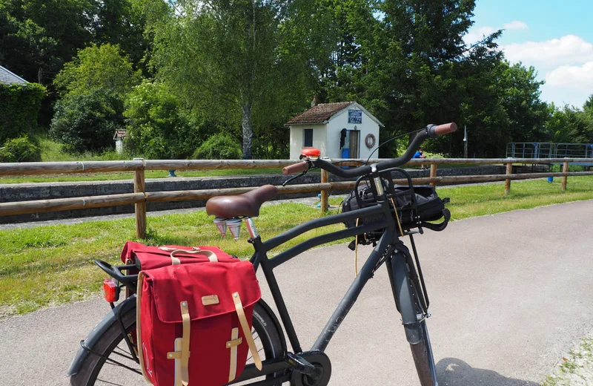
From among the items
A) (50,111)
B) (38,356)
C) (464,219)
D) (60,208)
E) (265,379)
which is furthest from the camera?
(50,111)

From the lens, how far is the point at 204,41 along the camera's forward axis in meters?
21.7

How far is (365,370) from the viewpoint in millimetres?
3023

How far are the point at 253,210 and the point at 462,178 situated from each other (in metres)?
9.87

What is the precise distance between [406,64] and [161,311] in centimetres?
2723

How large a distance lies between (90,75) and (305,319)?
1396 inches

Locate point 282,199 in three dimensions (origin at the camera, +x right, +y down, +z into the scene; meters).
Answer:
(-0.42, 0.19, 13.75)

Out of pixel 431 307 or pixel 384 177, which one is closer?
pixel 384 177

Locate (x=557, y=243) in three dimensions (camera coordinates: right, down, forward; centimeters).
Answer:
(396, 76, 674)

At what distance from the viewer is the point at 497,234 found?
23.5 ft

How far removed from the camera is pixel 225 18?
2195cm

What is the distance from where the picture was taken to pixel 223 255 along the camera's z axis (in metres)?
1.96

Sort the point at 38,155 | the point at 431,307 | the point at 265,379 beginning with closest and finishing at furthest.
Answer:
1. the point at 265,379
2. the point at 431,307
3. the point at 38,155

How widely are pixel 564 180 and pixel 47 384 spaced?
52.9 ft

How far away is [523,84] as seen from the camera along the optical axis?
48844 millimetres

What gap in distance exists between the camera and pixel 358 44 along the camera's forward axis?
38062 millimetres

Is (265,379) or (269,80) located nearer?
(265,379)

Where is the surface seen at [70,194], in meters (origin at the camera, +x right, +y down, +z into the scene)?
(-6.07, 0.05, 11.97)

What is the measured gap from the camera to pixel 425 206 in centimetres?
250

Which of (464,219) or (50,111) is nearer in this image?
(464,219)

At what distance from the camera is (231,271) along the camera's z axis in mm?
1849

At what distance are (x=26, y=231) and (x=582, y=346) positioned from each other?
7.81 m

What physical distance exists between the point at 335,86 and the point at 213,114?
12456 mm
